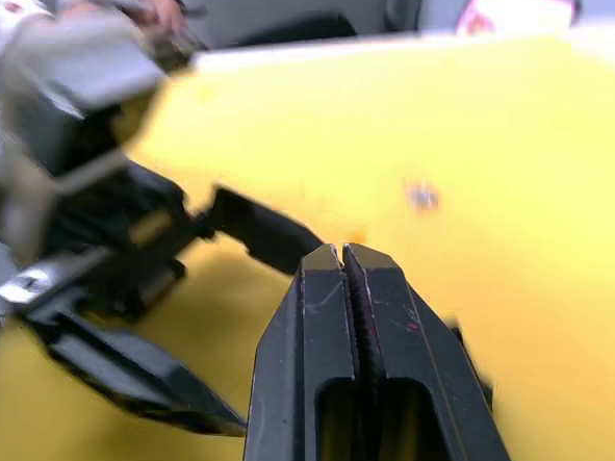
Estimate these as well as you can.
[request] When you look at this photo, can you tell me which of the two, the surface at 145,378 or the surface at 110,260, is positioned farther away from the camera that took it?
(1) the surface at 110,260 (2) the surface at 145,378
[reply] 1
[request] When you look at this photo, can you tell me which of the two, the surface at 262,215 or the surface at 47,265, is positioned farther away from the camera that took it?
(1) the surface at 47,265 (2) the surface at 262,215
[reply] 2
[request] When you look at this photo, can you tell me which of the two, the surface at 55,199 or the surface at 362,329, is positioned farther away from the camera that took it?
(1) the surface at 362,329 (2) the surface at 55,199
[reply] 2
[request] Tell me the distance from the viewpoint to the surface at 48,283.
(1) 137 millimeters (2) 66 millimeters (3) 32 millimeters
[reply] 1
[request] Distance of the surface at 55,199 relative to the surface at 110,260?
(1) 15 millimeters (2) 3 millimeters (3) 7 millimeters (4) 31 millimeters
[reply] 4
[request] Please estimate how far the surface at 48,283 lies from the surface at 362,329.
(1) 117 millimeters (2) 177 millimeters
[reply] 1
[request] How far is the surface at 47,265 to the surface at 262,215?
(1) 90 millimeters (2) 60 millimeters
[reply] 1
